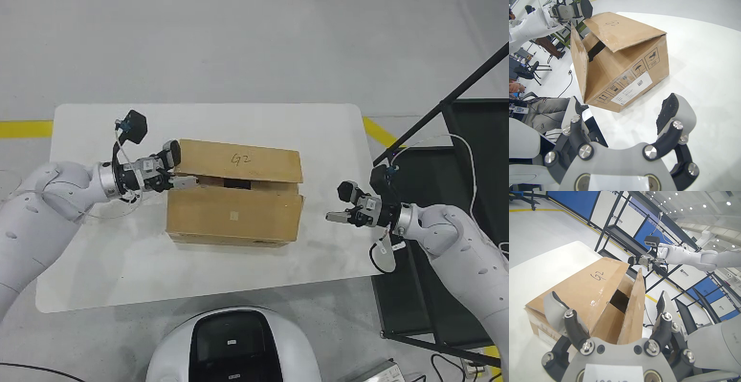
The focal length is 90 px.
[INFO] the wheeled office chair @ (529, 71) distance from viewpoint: 212 centimetres
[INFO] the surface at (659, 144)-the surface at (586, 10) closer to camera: The surface at (659, 144)
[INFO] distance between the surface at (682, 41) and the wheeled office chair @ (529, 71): 324 centimetres
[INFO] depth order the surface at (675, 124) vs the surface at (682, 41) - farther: The surface at (682, 41)
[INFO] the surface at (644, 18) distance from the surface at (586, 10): 35 centimetres
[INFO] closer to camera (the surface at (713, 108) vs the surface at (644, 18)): The surface at (713, 108)
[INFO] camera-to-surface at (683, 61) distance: 29 centimetres
